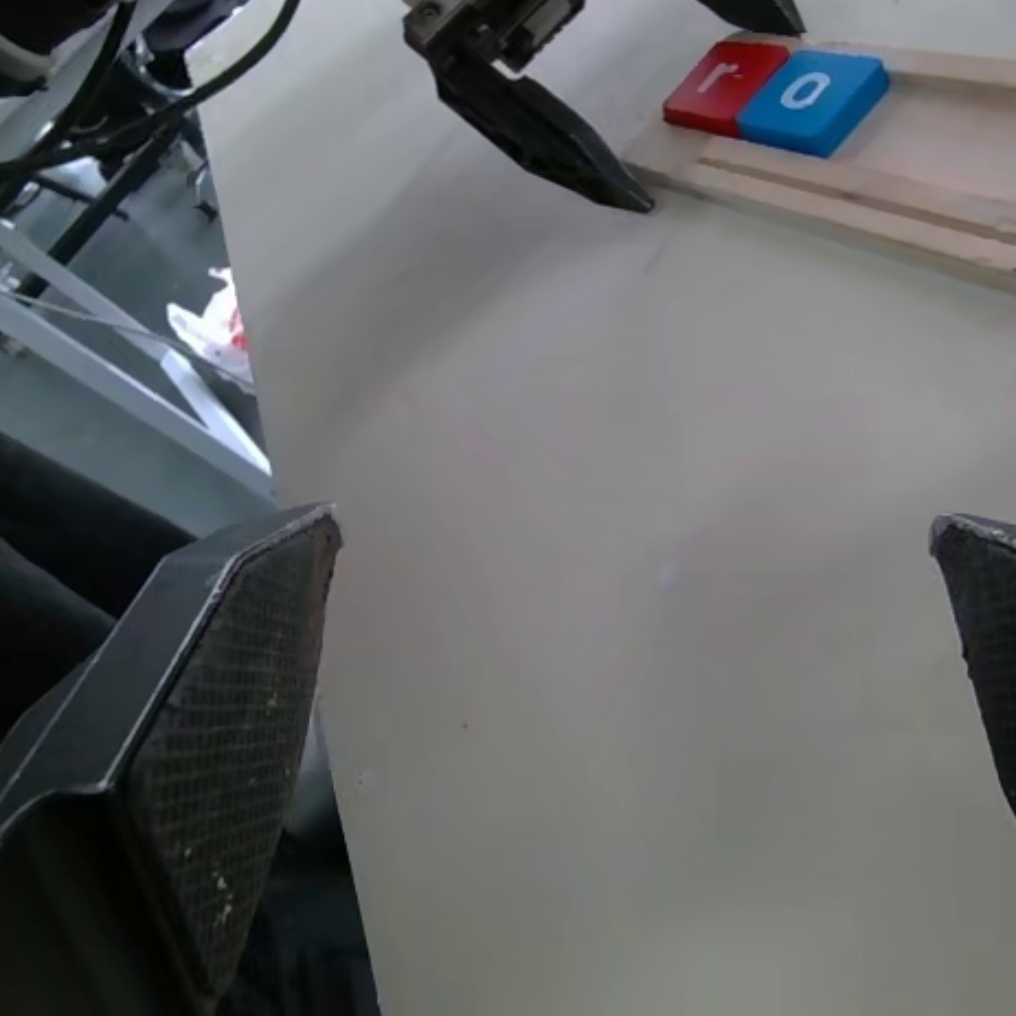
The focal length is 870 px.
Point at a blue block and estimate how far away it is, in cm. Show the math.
Location: (823, 93)
Endpoints: (775, 145), (855, 55)
Span in pixels = √((855 - 775)² + (145 - 55)²) = 120 px
Real span ≈ 3.3 cm
Depth = focal length · real span / span in pixels = 870 · 3.3 / 120 = 23.9 cm
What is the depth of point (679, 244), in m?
0.246
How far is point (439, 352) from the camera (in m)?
0.279
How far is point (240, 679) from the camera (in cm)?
7.2
